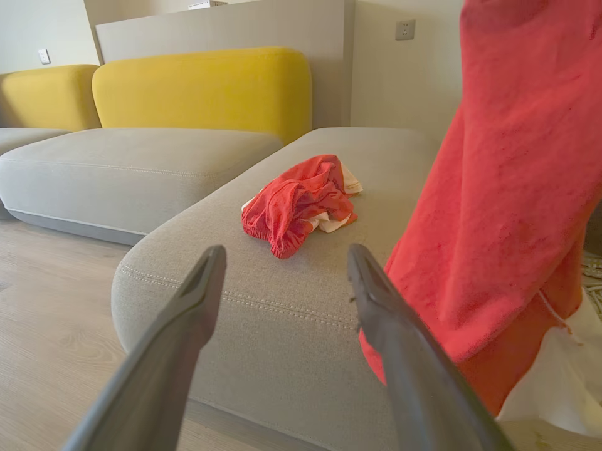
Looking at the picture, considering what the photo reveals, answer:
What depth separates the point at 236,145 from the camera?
1029 mm

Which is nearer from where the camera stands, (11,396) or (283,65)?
(11,396)

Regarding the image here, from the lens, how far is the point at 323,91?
1.348 m

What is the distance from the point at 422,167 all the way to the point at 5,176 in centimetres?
150.3

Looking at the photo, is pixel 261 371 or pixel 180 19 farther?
pixel 180 19

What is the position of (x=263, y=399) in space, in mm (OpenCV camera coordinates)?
(-55, 248, 437)

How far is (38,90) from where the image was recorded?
1.569m

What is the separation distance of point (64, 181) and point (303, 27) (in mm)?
1114

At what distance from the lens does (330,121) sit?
139.3cm

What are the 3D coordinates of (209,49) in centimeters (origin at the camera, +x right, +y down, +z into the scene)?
(-45.2, -86.6, 146.3)

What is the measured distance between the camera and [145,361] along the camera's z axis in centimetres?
6.4

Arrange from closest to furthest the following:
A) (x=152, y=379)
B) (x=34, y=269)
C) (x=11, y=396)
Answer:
(x=152, y=379) < (x=11, y=396) < (x=34, y=269)

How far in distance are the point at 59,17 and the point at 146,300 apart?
2.249 metres

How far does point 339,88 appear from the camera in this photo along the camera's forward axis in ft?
4.329

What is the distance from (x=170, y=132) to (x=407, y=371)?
134.1cm

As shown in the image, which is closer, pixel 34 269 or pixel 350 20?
pixel 34 269

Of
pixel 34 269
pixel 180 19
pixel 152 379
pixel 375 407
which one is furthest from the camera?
pixel 180 19

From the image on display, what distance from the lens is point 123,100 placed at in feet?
4.788

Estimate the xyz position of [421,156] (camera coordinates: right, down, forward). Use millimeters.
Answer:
(315, -183, 809)

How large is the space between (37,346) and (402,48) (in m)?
1.756

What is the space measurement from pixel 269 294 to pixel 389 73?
1454 millimetres

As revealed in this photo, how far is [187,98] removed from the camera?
132.6 centimetres

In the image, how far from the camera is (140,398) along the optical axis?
0.059 meters
